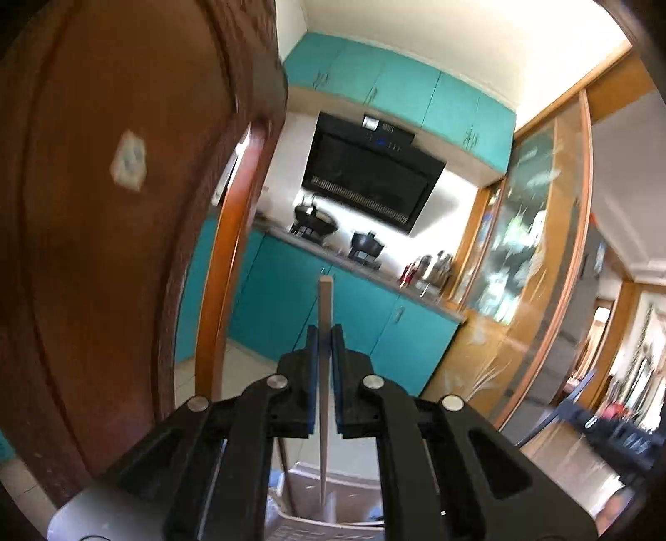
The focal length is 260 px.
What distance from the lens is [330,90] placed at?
4.699 ft

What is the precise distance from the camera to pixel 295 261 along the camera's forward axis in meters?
1.421

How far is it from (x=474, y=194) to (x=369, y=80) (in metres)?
1.212

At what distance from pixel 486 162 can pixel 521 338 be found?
45.99 inches

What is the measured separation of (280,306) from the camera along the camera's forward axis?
1.442 metres

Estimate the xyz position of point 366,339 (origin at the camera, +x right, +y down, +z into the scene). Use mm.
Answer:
(244, 399, 1394)

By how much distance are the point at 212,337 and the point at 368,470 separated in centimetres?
110.1

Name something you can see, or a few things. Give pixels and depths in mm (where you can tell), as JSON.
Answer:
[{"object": "pale wooden chopstick", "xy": [325, 316], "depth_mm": 133}, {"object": "white perforated basket", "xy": [308, 522]}]

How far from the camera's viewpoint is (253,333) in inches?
57.93

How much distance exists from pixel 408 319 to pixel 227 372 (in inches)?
40.14

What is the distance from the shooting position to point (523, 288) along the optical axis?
0.891 metres

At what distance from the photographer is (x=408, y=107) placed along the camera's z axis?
1.377m

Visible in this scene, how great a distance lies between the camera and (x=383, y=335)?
4.534ft

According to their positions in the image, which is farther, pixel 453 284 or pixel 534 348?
pixel 453 284

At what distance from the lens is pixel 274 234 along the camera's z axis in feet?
4.677

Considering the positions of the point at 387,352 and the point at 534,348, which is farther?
the point at 387,352

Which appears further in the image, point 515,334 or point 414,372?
point 414,372

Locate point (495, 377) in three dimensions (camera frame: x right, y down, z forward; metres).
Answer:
(0.720, 0.453, 0.819)
